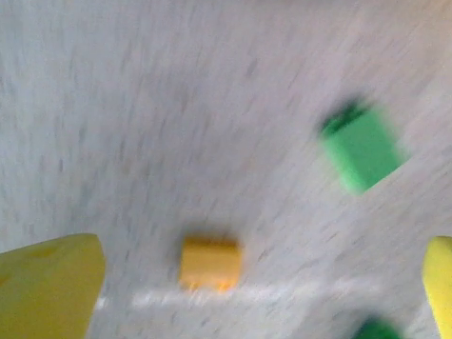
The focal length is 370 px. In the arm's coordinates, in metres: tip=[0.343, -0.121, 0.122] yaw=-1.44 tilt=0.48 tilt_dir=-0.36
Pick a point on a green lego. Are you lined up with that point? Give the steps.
Green lego: at (359, 143)
Where the gripper would land: (213, 171)
Error right in the picture ≈ 0.077 m
Error up in the picture ≈ 0.015 m
Picture right, in the arm's axes = (cos(yaw), sin(yaw)) = (cos(-1.44), sin(-1.44)) = (0.130, -0.991)
Picture up, in the arm's axes = (-sin(yaw), cos(yaw)) = (0.991, 0.130)
Move = error right × picture right + error up × picture up = 0.077 × (0.130, -0.991) + 0.015 × (0.991, 0.130) = (0.025, -0.074) m
Goal = tip + move = (0.343, -0.121) + (0.025, -0.074) = (0.368, -0.195) m
Length of the move = √(0.025² + (-0.074)²) = 0.078 m
Lined up (within 0.02 m)? 0.078 ≥ 0.02, so no
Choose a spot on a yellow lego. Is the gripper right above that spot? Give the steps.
Yellow lego: at (211, 264)
Where the gripper would land: (213, 171)
Error right in the picture ≈ -0.003 m
Error up in the picture ≈ -0.046 m
Picture right, in the arm's axes = (cos(yaw), sin(yaw)) = (cos(-1.44), sin(-1.44)) = (0.130, -0.991)
Picture up, in the arm's axes = (-sin(yaw), cos(yaw)) = (0.991, 0.130)
Move = error right × picture right + error up × picture up = -0.003 × (0.130, -0.991) + (-0.046) × (0.991, 0.130) = (-0.046, -0.003) m
Goal = tip + move = (0.343, -0.121) + (-0.046, -0.003) = (0.297, -0.124) m
Length of the move = √((-0.046)² + (-0.003)²) = 0.046 m
Lined up (within 0.02 m)? 0.046 ≥ 0.02, so no
